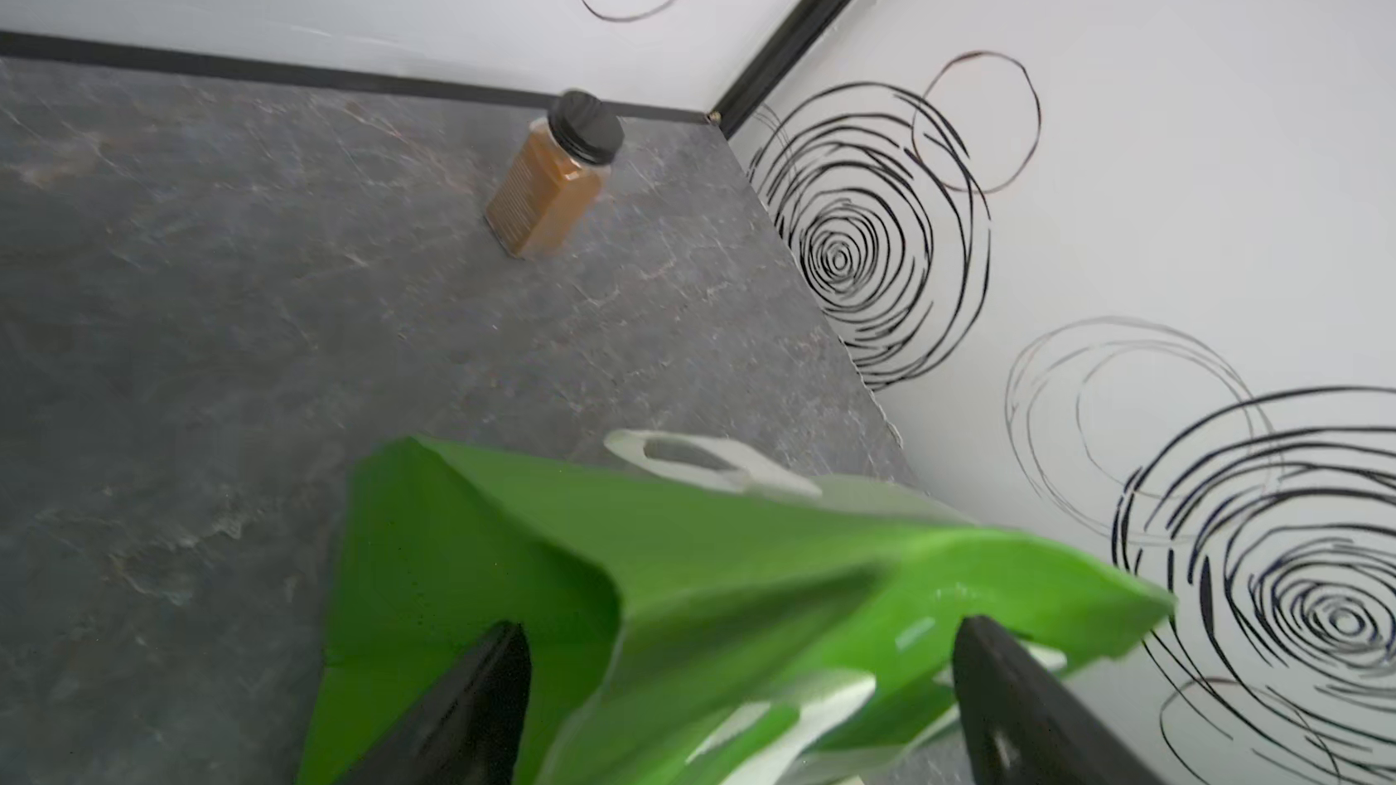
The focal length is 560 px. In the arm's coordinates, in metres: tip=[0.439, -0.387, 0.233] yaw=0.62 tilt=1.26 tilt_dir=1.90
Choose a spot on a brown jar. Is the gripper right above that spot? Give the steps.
Brown jar: pixel (557, 176)
Going straight down, the gripper lands at: (377, 732)
Gap right in the picture ≈ -0.013 m, after correcting for the viewing angle (in raw pixels, the point is right of the landing spot)
Gap up in the picture ≈ 0.247 m
Picture right, in the arm's axes = (cos(yaw), sin(yaw)) = (cos(0.62), sin(0.62)) = (0.814, 0.581)
Picture up, in the arm's axes = (-sin(yaw), cos(yaw)) = (-0.581, 0.814)
Move = gap right × picture right + gap up × picture up = -0.013 × (0.814, 0.581) + 0.247 × (-0.581, 0.814) = (-0.154, 0.194) m
Goal = tip + move = (0.439, -0.387) + (-0.154, 0.194) = (0.285, -0.193) m
Length of the move = √((-0.154)² + 0.194²) = 0.248 m
Lined up (within 0.02 m)? 0.248 ≥ 0.02, so no
